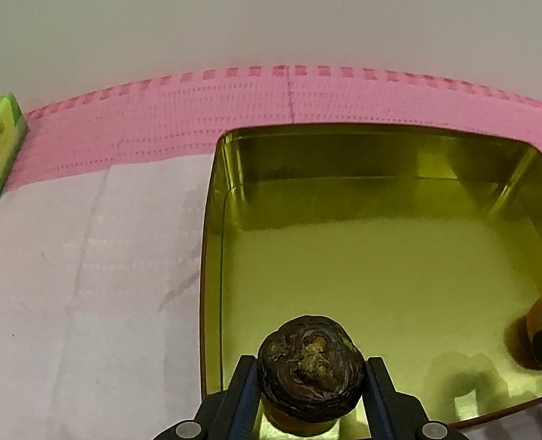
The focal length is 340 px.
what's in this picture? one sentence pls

A gripper's dark fingers are around a dark, wrinkled round object over a shiny olive-gold container on a white and pink cloth.

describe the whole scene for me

A shiny olive-gold rectangular container sits on a white cloth with a pink band along its far edge. Two black gripper fingers come in from the bottom, on either side of a dark wrinkled lump. Part of another object shows at the right edge, and something green is at the left edge.

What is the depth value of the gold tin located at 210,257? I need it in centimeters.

About 15.2 cm

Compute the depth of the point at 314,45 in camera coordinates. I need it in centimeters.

About 34.5 cm

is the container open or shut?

open

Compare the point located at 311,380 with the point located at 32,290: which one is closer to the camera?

The point located at 311,380

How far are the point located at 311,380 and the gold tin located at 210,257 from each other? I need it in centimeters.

About 7.6 cm

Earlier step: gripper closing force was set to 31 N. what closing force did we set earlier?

The closing force was set to 31 N.

